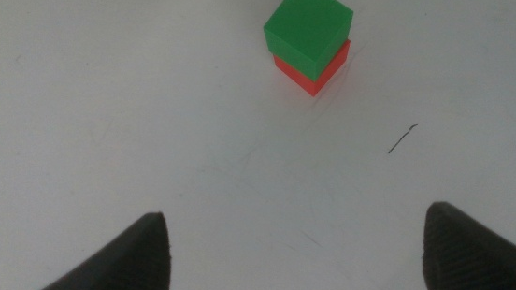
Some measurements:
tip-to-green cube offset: 1.2 cm to the right, 2.9 cm up and 21.8 cm forward.
